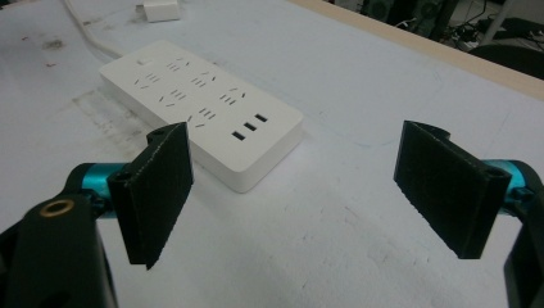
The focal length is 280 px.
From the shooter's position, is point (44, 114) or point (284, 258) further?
point (44, 114)

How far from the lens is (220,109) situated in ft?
0.82

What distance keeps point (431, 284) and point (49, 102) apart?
0.40 meters

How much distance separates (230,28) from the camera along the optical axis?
415 millimetres

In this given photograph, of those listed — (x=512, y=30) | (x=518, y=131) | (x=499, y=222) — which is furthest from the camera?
(x=512, y=30)

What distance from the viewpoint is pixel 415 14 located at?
57.84 inches

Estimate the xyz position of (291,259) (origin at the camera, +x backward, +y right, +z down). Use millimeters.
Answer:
(-193, 14, 74)

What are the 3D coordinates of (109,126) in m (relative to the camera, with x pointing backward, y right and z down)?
(-0.280, -0.163, -0.027)

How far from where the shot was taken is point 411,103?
302mm

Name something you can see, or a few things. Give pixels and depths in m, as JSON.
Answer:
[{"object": "strip", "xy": [199, 107], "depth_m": 0.253}]

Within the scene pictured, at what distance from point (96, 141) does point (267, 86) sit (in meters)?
0.18

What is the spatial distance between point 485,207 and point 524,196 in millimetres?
12

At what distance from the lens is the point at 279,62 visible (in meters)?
0.35

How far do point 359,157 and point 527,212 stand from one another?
18.5cm

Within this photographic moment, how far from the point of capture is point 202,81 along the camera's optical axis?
0.28 meters

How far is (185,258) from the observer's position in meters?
0.19

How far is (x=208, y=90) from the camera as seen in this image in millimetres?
269
